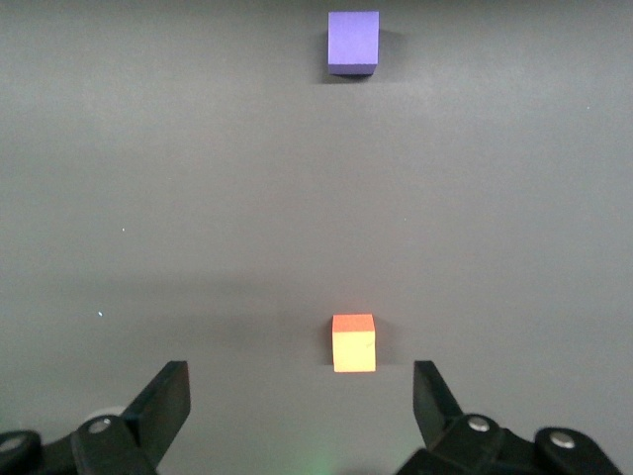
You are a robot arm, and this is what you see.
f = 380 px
* **the purple block located at (353, 42) vs the orange block located at (353, 342) farther:** the orange block
* **gripper opening for the orange block located at (353, 342):** 6 centimetres
